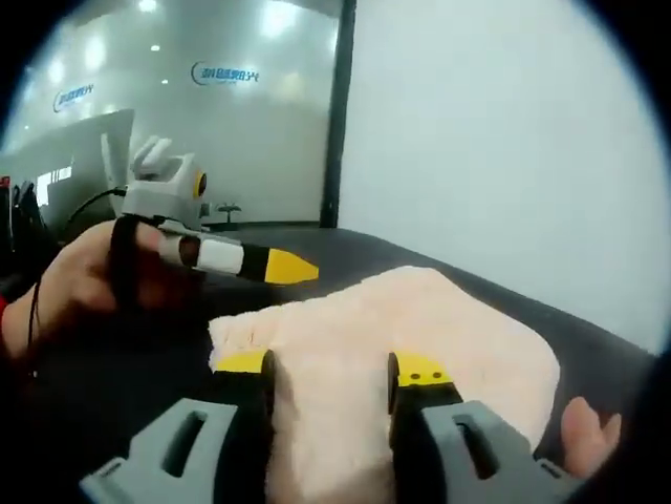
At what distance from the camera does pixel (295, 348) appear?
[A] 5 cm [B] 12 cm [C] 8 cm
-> B
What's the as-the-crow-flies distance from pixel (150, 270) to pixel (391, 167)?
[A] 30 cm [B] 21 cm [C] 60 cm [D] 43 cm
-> C
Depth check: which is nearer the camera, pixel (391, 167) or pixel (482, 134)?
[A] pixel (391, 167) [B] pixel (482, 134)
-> B
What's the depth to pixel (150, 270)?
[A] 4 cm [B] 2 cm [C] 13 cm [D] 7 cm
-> C
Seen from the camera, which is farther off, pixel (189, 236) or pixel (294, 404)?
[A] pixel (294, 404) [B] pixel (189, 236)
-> B
